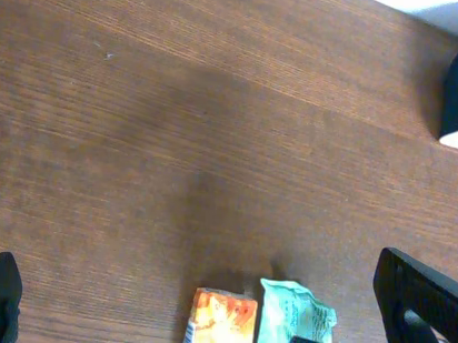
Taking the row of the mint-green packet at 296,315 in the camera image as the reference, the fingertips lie above it.
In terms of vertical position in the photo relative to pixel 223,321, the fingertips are further up.
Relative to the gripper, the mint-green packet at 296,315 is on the right.
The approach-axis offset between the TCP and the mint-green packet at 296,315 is 13.9cm.
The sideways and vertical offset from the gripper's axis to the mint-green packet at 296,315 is 8.2cm right and 19.4cm down.
